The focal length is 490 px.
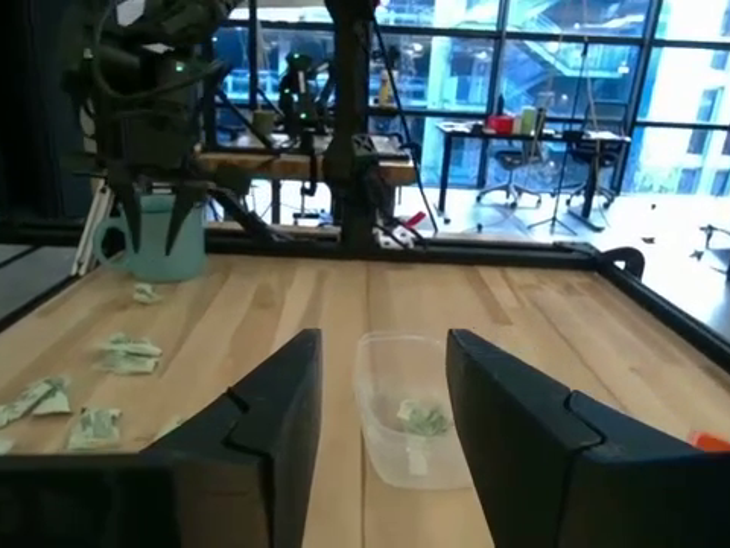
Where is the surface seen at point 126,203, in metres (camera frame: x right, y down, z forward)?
(-0.243, -0.072, 0.497)

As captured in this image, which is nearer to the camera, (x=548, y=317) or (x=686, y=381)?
(x=686, y=381)

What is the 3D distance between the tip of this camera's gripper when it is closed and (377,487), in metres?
0.243

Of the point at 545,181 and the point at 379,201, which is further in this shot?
the point at 545,181

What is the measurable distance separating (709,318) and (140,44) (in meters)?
2.951

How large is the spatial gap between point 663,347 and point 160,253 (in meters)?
0.581

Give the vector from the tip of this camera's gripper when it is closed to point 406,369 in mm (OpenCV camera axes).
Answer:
(29, 65, 328)

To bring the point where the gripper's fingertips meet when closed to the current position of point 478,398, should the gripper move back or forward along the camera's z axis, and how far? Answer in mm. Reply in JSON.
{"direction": "back", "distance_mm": 23}

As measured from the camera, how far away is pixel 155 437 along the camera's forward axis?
0.352 metres

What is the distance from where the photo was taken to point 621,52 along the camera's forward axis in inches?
156.32

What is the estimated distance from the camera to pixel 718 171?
4083 mm

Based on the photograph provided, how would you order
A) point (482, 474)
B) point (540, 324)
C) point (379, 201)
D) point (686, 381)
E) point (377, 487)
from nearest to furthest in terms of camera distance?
point (482, 474)
point (377, 487)
point (686, 381)
point (540, 324)
point (379, 201)

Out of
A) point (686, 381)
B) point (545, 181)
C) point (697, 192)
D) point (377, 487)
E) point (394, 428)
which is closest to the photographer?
point (377, 487)

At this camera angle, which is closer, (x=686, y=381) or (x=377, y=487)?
(x=377, y=487)

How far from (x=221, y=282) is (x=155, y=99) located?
0.792 ft

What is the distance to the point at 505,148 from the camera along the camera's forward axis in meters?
3.795

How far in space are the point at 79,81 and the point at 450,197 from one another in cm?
361.4

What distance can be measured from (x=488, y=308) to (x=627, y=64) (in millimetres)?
4261

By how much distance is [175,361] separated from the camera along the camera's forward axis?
17.70 inches

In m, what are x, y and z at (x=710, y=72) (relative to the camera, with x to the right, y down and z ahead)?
(2.706, -1.577, 3.931)

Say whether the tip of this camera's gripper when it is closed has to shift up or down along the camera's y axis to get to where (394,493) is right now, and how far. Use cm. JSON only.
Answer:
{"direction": "down", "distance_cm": 12.3}

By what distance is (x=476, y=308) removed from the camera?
60.1 cm

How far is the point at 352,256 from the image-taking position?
74.8 cm

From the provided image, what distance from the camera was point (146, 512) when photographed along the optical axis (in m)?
0.035

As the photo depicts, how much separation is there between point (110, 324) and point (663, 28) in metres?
4.712

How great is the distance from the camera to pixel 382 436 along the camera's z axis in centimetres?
33.9

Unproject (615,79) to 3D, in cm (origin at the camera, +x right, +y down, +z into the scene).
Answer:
(200.2, -155.4, 400.8)
